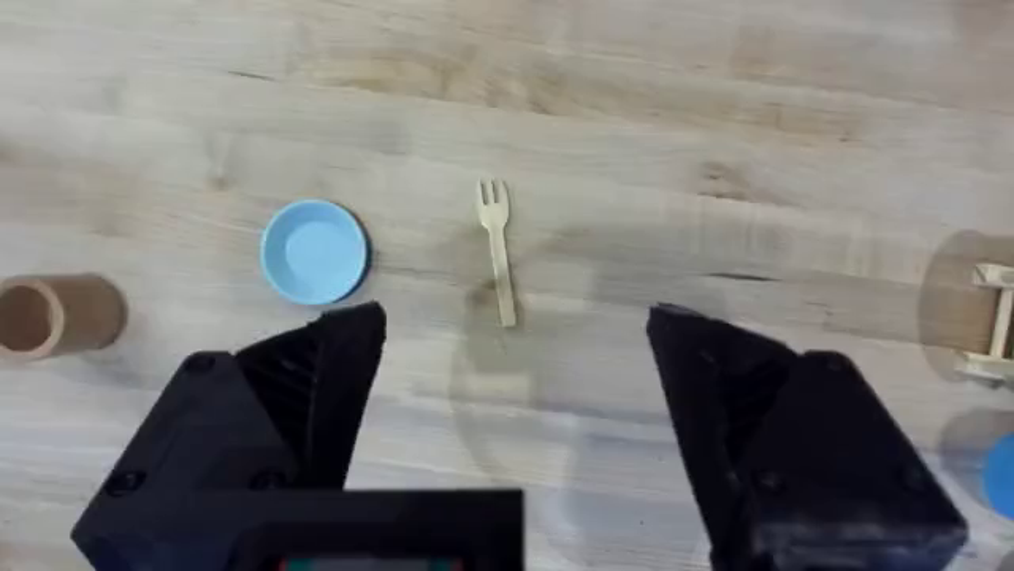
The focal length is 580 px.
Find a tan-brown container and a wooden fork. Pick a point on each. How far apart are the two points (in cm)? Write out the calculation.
Tan-brown container: at (57, 313), depth ≈ 38.6 cm
Wooden fork: at (498, 252), depth ≈ 43.8 cm
Difference across the image ≈ 29.5 cm
Depth difference = 43.8 - 38.6 = 5.2 cm
Straight-line distance = √(difference across the image² + depth difference²) = √(29.5² + 5.2²) = 30.0 cm
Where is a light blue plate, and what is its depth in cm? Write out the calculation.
Position in the image: (316, 252)
Opposite edges: (260, 252), (371, 252)
Size in pixels = 371 - 260 = 111 px
True size ≈ 8.2 cm
Depth = focal length × true size / size in pixels = 580 × 8.2 / 111 = 42.8 cm
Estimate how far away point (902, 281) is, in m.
0.445
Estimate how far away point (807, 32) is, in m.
0.442
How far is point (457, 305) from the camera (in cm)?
44.4
